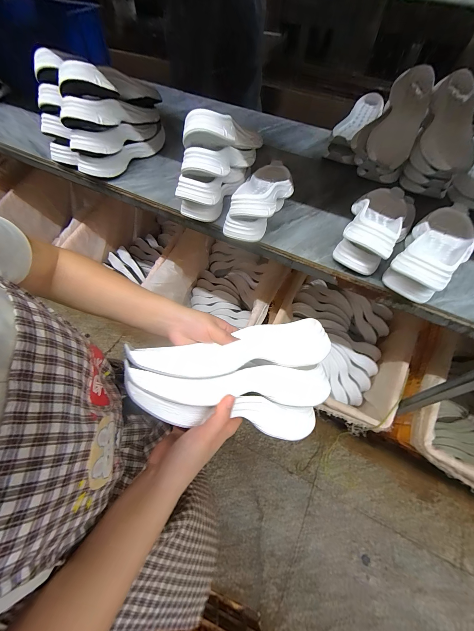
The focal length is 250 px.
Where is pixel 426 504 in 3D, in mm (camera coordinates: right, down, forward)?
(831, 826, 1107)

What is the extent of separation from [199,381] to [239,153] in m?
0.529

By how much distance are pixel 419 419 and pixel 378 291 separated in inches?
22.71

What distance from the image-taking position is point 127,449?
0.346 m

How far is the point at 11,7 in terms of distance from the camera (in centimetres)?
109.9

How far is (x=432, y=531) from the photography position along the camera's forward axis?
3.504 ft

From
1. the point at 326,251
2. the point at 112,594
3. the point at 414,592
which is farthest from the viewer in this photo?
the point at 414,592

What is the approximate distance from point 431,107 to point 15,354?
3.212 feet

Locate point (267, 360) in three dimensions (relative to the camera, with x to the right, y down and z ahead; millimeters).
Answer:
(39, 58, 327)

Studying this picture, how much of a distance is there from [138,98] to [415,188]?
75.1 centimetres

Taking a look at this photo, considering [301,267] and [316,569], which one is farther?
[316,569]

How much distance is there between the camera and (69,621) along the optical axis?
0.717 feet

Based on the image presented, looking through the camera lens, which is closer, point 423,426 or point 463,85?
point 463,85

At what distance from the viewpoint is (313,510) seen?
1.076 metres

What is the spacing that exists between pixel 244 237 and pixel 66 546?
0.518 m

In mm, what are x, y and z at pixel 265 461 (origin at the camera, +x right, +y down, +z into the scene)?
(130, 672, 1155)

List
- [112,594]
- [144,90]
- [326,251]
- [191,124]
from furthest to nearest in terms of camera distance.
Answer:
[144,90] > [326,251] > [191,124] > [112,594]

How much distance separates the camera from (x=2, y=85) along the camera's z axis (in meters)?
0.902

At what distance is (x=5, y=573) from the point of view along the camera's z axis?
0.156 meters

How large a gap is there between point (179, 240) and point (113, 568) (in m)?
0.997

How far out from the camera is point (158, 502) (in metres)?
0.248

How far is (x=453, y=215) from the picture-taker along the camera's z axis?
541 mm

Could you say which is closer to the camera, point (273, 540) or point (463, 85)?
point (463, 85)
